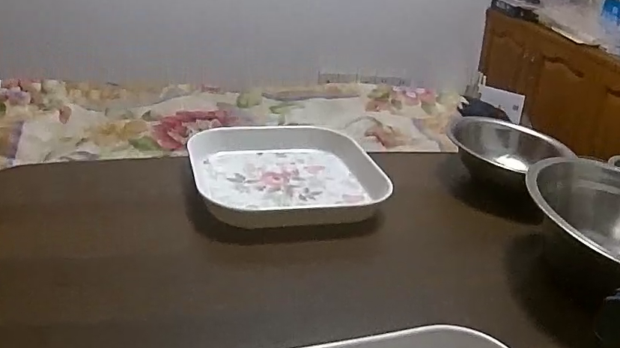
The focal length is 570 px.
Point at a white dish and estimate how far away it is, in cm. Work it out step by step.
Position in the image: (257, 177)
Edge pixels: (194, 179), (381, 171)
Apparent span = sqrt((381 - 194)**2 + (179 - 171)**2) = 187 px
Actual span ~ 14.9 cm
Depth = focal length * actual span / apparent span = 570 * 14.9 / 187 = 45.4 cm
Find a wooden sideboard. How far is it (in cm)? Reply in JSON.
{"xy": [602, 106], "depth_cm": 152.2}
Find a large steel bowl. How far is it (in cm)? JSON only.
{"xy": [615, 231], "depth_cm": 38.8}
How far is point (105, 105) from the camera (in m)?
1.35
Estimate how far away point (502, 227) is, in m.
0.41
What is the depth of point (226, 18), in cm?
203.6
